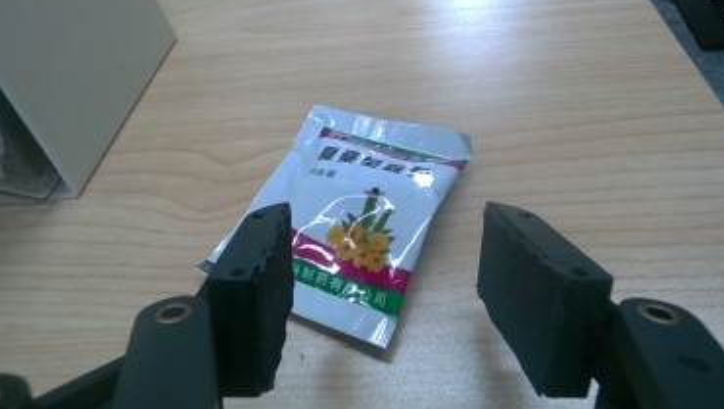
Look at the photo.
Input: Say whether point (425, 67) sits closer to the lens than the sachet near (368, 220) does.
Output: no
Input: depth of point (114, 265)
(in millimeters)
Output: around 158mm
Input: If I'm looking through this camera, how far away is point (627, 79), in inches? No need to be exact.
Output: around 7in
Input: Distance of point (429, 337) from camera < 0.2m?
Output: yes
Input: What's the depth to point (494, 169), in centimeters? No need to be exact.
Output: around 16cm
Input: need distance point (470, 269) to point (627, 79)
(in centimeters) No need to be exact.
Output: around 11cm
